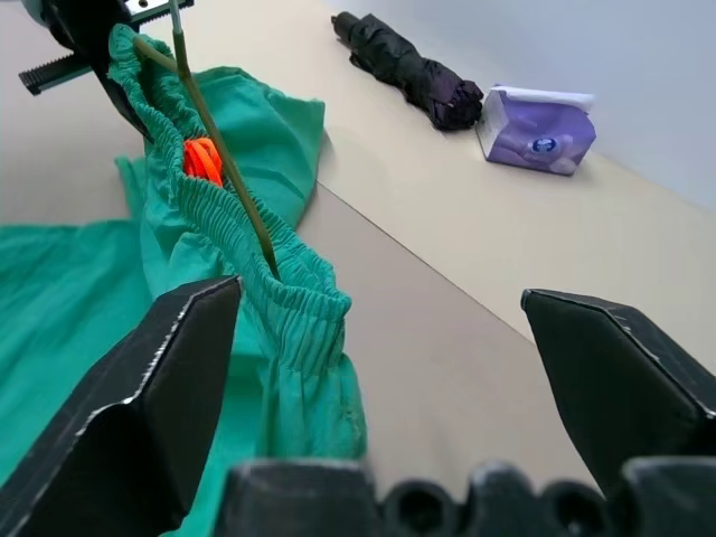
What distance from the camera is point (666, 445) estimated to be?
62mm

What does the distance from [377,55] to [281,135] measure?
0.293 m

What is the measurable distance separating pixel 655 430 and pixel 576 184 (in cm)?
58.1

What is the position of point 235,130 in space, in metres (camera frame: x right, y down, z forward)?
(-0.106, -0.124, 0.395)

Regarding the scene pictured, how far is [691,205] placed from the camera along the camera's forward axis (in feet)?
1.926

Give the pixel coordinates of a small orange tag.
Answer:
(201, 159)

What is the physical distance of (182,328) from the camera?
68 mm

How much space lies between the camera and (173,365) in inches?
2.50

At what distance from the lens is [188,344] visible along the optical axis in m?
0.068

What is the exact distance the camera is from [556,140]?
529 mm

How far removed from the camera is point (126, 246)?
350mm

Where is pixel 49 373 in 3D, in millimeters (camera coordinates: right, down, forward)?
(-194, 67, 277)

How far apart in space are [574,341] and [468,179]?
479 mm

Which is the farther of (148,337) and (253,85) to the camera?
(253,85)

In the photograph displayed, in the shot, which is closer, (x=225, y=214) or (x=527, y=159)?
(x=225, y=214)

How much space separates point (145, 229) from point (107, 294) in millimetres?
61

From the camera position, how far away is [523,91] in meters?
0.520

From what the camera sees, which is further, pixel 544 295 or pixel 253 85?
pixel 253 85
